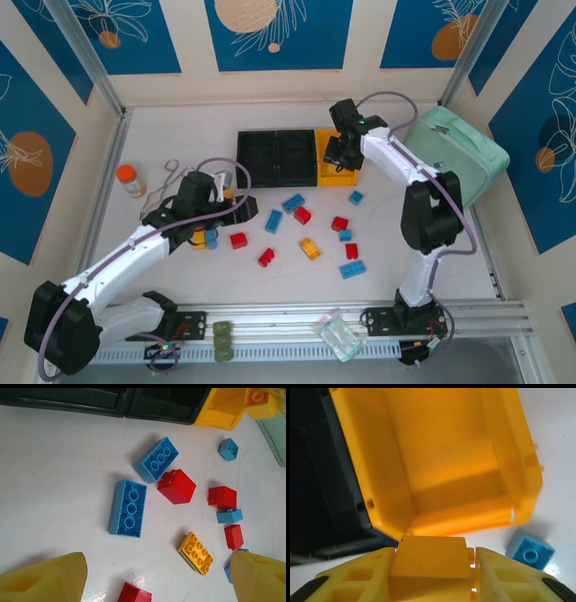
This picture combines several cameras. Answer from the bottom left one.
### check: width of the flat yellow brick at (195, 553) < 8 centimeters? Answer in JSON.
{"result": true}

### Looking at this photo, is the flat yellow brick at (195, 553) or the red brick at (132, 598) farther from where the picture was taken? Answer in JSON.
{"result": "flat yellow brick"}

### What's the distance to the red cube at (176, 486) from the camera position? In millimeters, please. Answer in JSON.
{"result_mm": 260}

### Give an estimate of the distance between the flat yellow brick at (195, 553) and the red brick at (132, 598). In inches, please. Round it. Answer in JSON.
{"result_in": 4}

